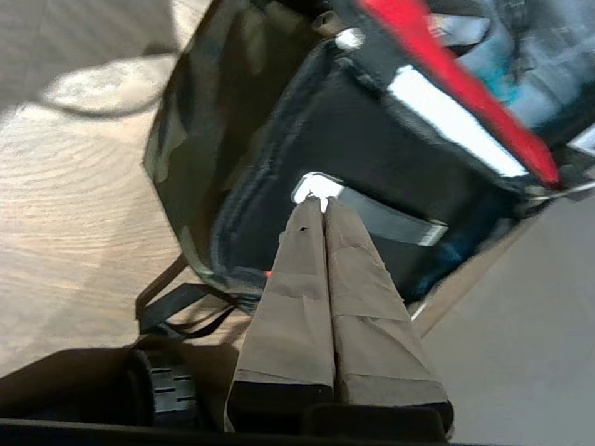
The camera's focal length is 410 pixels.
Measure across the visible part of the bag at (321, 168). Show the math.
Real size ~ 37.2 cm
Edges: (146, 168), (555, 168)
Size in pixels = 555 - 146 = 409 px
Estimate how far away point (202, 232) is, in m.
0.291
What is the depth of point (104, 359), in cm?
53.1
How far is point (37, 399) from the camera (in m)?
0.519
